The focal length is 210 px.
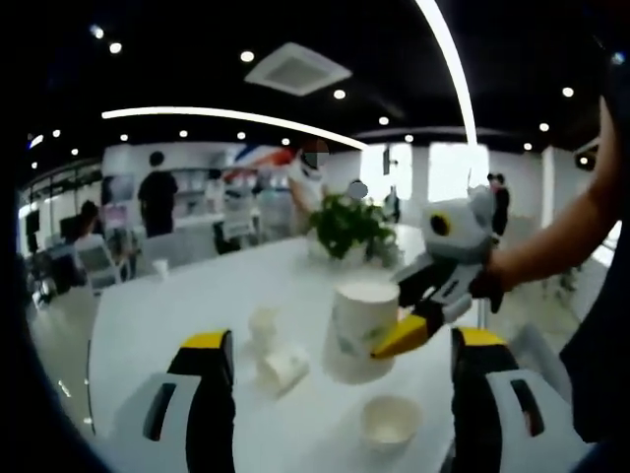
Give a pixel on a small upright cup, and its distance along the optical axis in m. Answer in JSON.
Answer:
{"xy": [263, 325], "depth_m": 0.467}

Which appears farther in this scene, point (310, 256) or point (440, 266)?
point (310, 256)

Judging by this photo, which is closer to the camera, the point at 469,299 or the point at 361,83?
the point at 469,299

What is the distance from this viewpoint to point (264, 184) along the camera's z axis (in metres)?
6.74

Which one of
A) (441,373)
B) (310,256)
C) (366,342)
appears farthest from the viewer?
(310,256)

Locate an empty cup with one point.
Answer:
(389, 423)

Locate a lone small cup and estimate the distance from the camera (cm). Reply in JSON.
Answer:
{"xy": [159, 268], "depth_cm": 76.3}

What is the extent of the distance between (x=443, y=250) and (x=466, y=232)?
0.120 ft

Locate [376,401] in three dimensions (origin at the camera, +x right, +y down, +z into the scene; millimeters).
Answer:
(81, 318, 326)

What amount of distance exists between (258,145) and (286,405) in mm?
7439

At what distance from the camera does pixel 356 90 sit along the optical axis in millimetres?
3635

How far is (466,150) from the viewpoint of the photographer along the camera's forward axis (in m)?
4.80

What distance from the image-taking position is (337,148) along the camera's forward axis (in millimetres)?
7359

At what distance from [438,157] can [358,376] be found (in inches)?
257.95

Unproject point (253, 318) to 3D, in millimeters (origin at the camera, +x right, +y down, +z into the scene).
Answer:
(-212, 198, 488)

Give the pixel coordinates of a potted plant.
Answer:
(345, 225)

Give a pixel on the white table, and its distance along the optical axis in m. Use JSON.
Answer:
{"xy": [187, 305], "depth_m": 0.622}

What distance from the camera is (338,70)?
2.90 m

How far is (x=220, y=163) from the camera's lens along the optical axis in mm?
5292

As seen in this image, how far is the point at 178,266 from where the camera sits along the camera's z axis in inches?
38.81

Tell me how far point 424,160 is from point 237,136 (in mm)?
5876

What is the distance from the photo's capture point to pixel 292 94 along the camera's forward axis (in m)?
3.76
